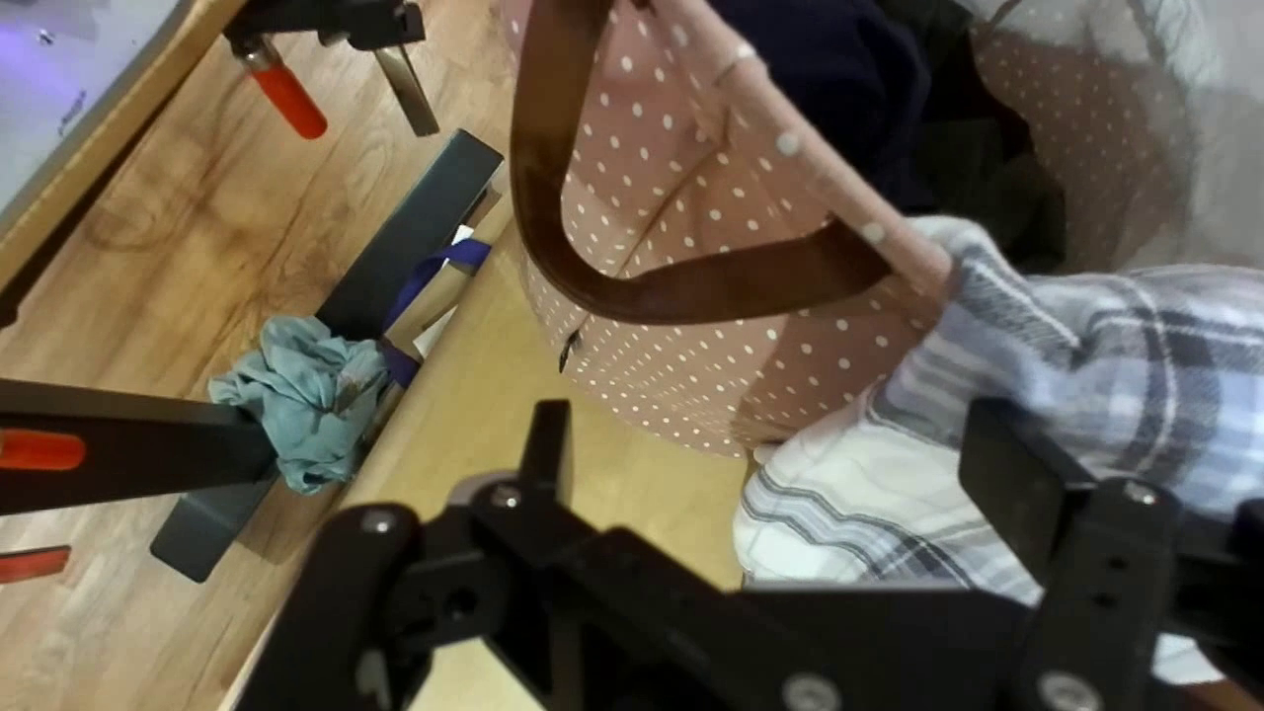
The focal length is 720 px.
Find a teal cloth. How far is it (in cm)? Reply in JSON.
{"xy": [304, 383], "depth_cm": 83.1}
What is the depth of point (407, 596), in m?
0.104
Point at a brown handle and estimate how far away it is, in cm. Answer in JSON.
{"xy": [778, 277], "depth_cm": 18.0}
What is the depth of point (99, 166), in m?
0.318
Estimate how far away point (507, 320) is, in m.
0.601
